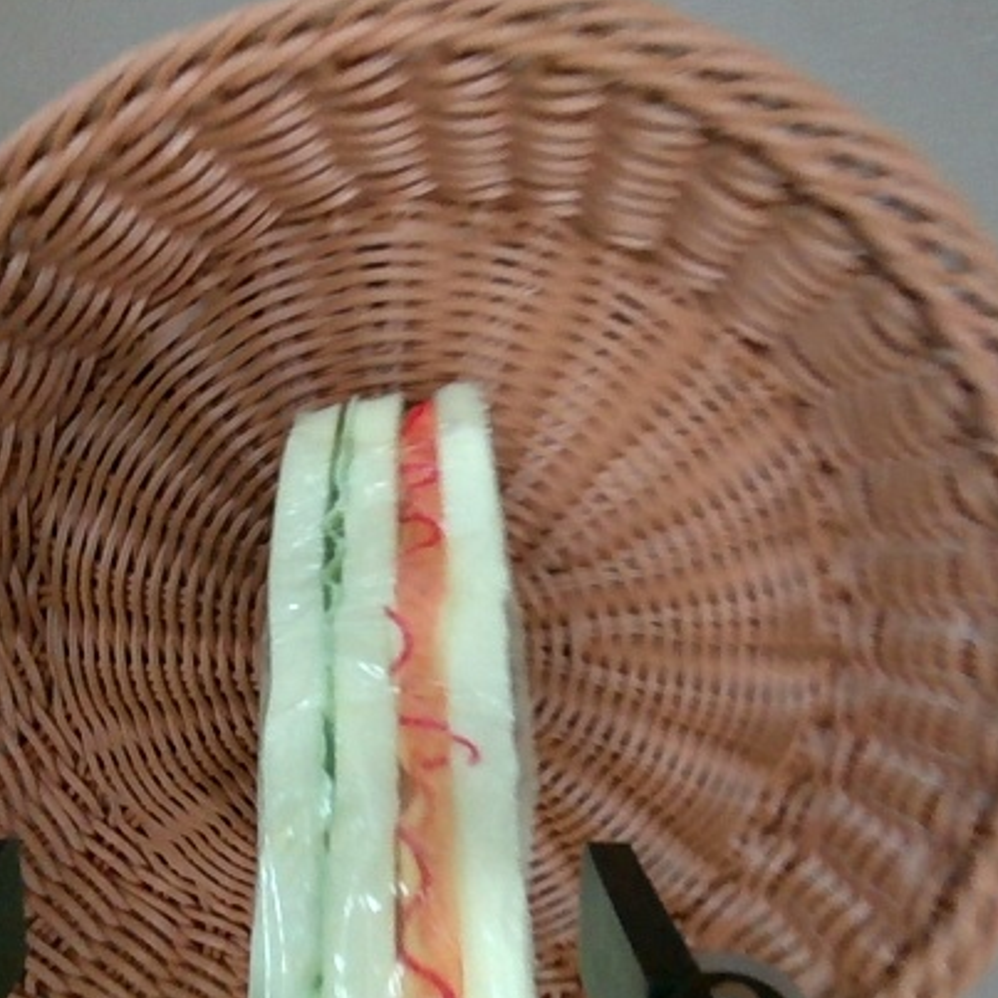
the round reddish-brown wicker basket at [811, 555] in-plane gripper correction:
12.4 centimeters to the right, then 3.6 centimeters up.
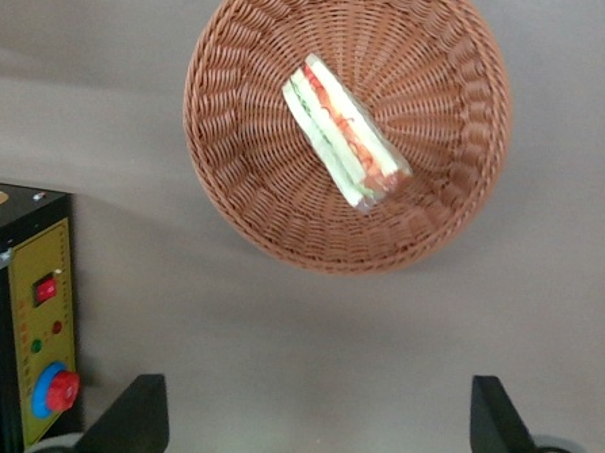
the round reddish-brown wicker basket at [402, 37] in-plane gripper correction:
5.2 centimeters to the right, then 16.4 centimeters up.
